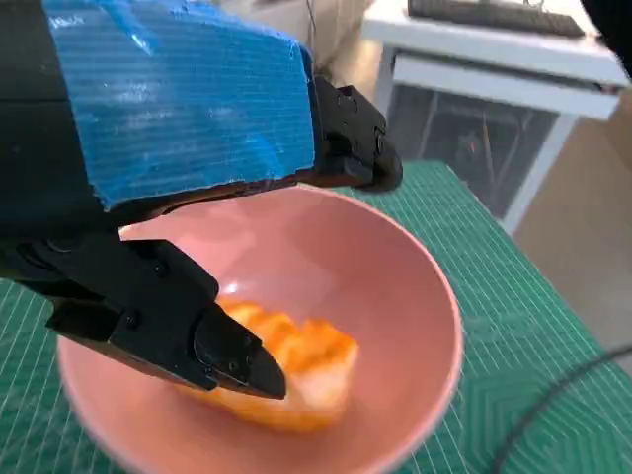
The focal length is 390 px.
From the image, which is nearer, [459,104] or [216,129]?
[216,129]

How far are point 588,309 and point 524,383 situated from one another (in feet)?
4.57

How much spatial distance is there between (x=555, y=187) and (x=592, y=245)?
0.42m

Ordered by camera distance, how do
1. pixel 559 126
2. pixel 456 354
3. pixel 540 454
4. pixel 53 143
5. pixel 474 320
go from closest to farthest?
pixel 53 143 → pixel 456 354 → pixel 540 454 → pixel 474 320 → pixel 559 126

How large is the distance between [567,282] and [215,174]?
1.73 m

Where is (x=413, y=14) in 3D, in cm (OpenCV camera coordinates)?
(24.8, -56.8, 96.8)

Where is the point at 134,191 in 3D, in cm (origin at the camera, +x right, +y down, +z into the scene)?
(-2.6, -0.7, 5.5)

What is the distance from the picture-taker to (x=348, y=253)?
29.4 cm

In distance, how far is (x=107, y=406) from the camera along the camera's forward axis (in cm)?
15.6

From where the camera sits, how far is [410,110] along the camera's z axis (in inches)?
46.90

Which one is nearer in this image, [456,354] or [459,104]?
[456,354]

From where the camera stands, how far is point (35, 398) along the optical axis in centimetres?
23.9

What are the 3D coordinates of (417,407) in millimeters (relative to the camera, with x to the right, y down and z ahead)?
(49, 81, 185)

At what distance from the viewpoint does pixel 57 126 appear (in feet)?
0.16

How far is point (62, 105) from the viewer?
4.8 cm

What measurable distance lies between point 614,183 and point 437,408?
2.43 meters

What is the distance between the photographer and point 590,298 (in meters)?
1.42

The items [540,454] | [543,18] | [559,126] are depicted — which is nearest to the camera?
[540,454]

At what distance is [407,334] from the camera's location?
23.9 cm

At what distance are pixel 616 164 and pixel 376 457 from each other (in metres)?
2.66

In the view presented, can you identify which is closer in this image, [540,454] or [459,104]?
[540,454]

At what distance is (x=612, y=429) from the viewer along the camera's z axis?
0.855 ft

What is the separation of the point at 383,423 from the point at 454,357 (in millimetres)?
52
